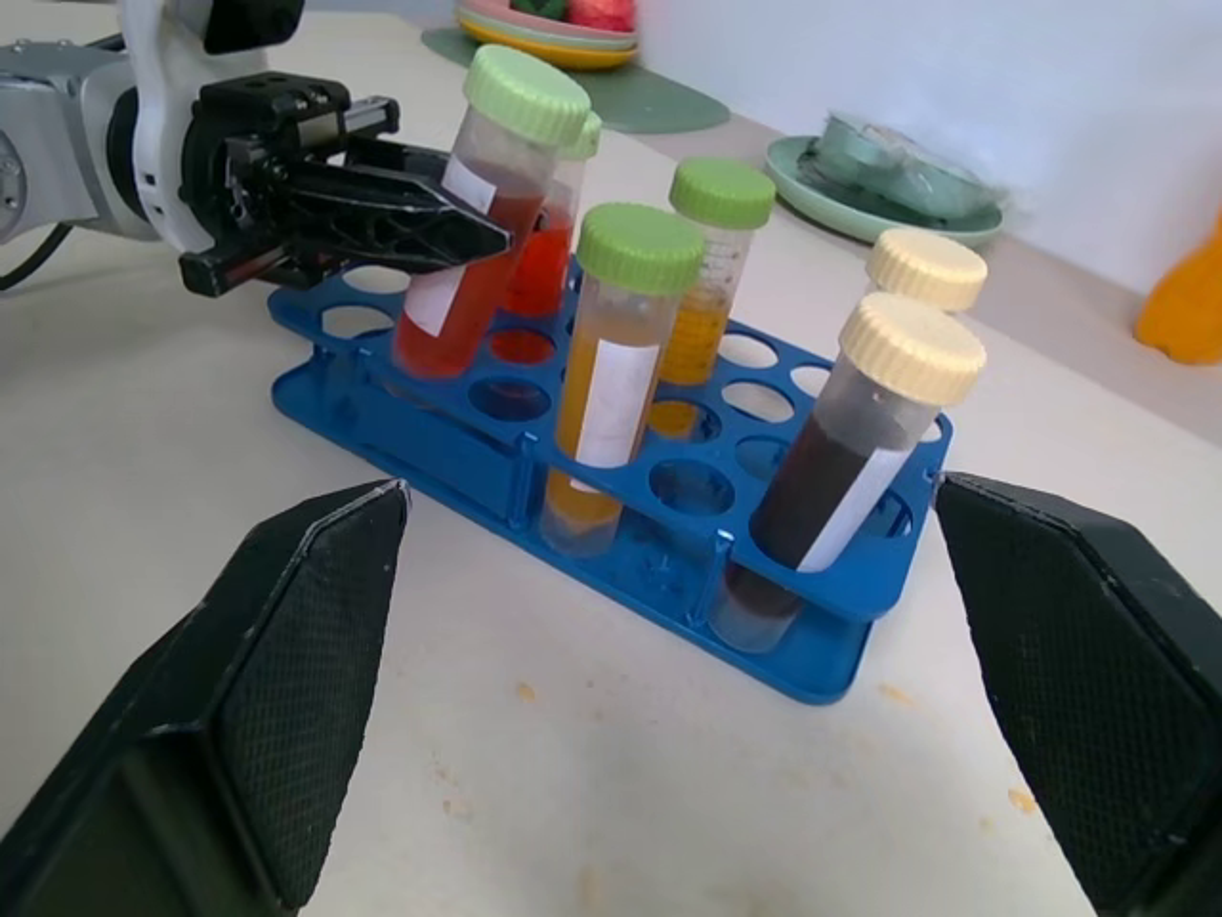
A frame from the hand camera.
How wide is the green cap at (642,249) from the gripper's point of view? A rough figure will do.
33 mm
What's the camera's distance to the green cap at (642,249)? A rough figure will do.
200 mm
